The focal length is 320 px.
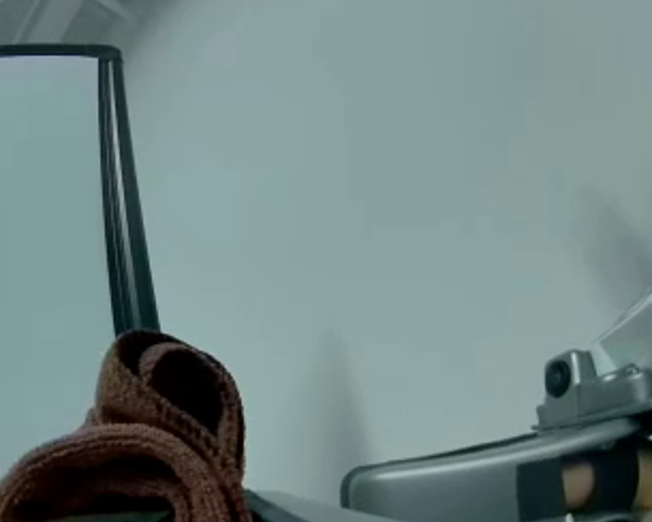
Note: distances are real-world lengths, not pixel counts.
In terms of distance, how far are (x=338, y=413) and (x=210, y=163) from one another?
55.5 cm

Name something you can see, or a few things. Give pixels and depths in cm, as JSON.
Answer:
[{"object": "cloth", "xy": [184, 480], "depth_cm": 6.1}]

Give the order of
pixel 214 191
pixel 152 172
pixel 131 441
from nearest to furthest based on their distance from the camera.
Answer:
1. pixel 131 441
2. pixel 214 191
3. pixel 152 172

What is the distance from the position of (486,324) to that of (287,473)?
332mm

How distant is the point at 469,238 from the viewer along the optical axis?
1.361 feet

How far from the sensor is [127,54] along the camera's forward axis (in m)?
1.103

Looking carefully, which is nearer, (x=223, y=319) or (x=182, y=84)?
(x=223, y=319)

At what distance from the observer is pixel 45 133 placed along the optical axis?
15.7cm

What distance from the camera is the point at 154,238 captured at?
70.4cm

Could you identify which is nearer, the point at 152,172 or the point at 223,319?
the point at 223,319

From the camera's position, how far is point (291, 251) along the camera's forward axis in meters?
0.519

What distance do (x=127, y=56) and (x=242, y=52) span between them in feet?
2.516

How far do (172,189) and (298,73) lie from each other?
1.224ft

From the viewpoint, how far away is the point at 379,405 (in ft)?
1.299

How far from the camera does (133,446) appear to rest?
59 millimetres

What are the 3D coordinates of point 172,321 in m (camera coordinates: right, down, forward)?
(-0.308, 0.118, 0.597)

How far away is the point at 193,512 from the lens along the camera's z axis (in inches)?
2.32

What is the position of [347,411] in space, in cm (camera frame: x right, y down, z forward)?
(3.7, 19.4, 40.9)
